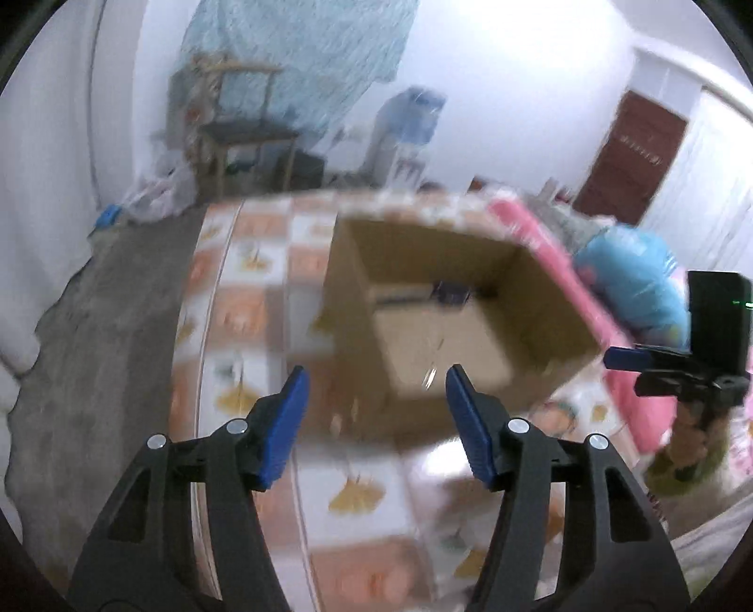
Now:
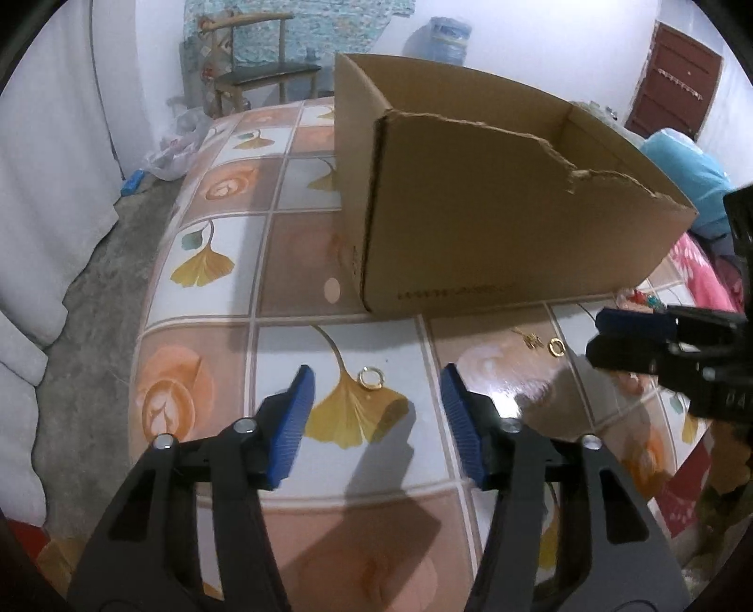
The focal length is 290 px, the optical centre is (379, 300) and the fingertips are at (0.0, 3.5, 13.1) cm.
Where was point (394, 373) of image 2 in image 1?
[377, 477]
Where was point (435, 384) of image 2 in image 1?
[402, 481]
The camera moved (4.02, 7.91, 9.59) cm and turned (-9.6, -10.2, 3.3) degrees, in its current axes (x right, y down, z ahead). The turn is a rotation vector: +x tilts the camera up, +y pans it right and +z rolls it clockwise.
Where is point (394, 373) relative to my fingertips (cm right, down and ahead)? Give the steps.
Same point in image 1: (377, 477)
Lens distortion: too large to triangulate
Depth by eye ~ 14.6 cm
Right of the camera = (x - centre x) * depth / focal length = (394 - 379) * 14.6 / 290 = 0.8 cm
Down from the camera = (y - centre y) * depth / focal length = (373 - 300) * 14.6 / 290 = 3.7 cm
Offset = (right, down, depth) - fingertips = (0.8, 3.7, 14.6) - (0.0, 3.5, 13.1) = (0.8, 0.2, 1.5) cm
Between the fingers? maybe
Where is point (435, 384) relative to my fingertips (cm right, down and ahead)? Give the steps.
Same point in image 1: (402, 481)
Lens distortion: too large to triangulate
Depth by eye ~ 14.4 cm
Right of the camera ~ 2.9 cm
Down from the camera ~ 4.4 cm
Offset = (right, down, depth) - fingertips = (2.9, 4.4, 14.4) - (0.0, 3.5, 13.1) = (2.9, 0.9, 1.3) cm
Between the fingers? maybe
